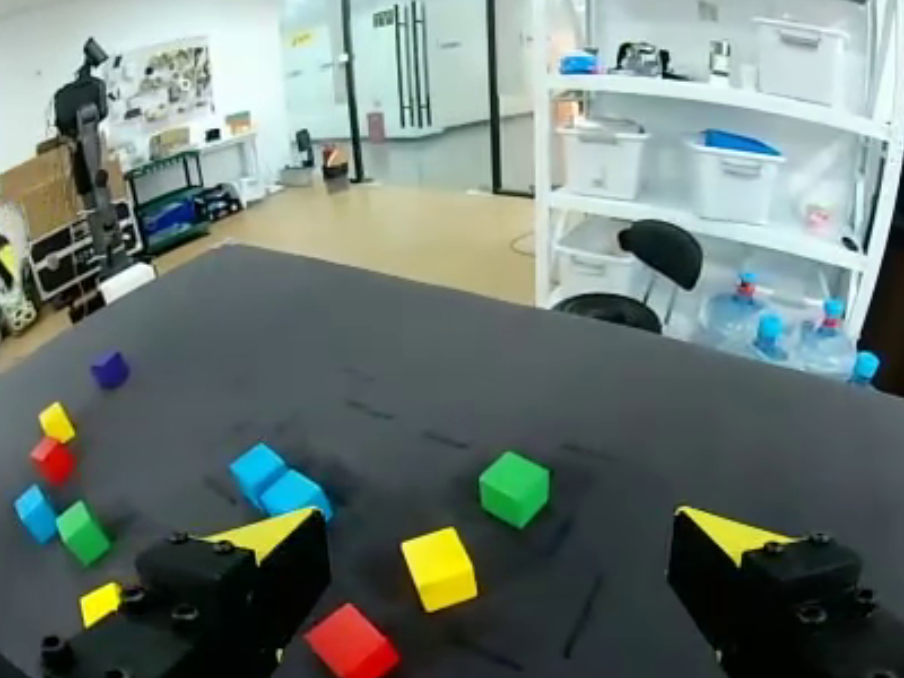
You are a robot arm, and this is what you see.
<question>When passing the red cube near (344, 640) over to the green cube near (514, 482), does the object travel leftward in the photo?</question>
<answer>No.</answer>
<question>Suppose a haze effect is added that grows stronger toward the top of the picture; which of the green cube near (514, 482) or the red cube near (344, 640) looks hazier?</question>
<answer>The green cube.</answer>
<question>If the image were rotated by 180 degrees, would the red cube near (344, 640) lie to the right or left of the green cube near (514, 482)?</question>
<answer>Right.</answer>
<question>If the camera may only move in a straight line, which of the green cube near (514, 482) or the red cube near (344, 640) is the longer trip to bump?</question>
<answer>The green cube.</answer>
<question>Under the rule 'ignore the red cube near (344, 640) unless it is the farther of it and the green cube near (514, 482) from the lens', is the red cube near (344, 640) ignored?</question>
<answer>Yes.</answer>
